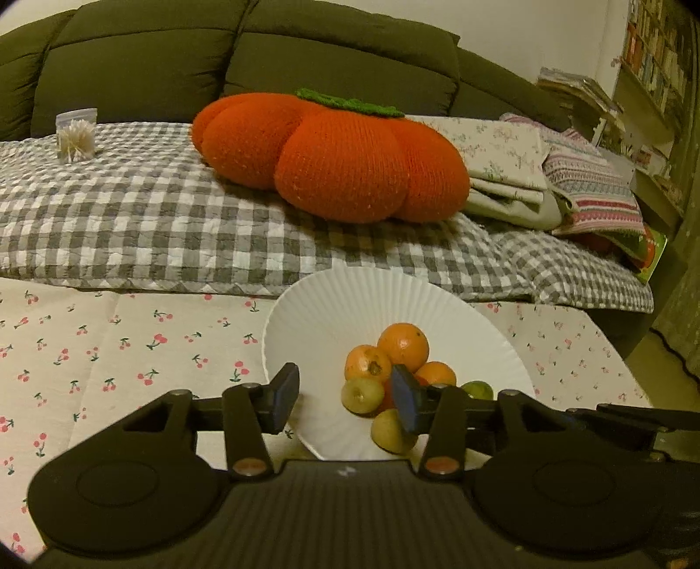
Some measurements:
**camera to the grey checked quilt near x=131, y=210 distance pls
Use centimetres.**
around 25.5cm

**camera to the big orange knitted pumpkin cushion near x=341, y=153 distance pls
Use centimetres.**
around 27.2cm

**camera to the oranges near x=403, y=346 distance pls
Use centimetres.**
around 23.5cm

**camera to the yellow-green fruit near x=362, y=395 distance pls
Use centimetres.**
around 19.2cm

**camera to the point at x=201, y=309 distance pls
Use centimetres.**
around 25.9cm

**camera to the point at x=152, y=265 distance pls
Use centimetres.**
around 25.1cm

